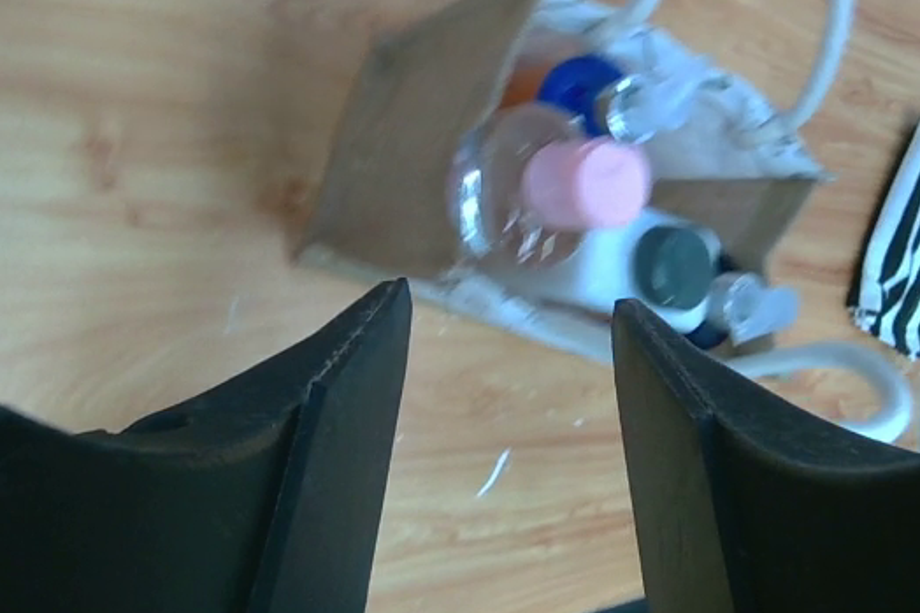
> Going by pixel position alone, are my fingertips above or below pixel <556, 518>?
Above.
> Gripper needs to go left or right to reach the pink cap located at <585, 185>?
Right.
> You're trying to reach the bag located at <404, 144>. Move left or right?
Left.
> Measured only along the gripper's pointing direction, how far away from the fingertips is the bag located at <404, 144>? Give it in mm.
135 millimeters.
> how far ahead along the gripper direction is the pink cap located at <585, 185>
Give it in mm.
68 millimeters.
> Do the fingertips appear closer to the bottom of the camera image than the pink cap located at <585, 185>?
Yes.
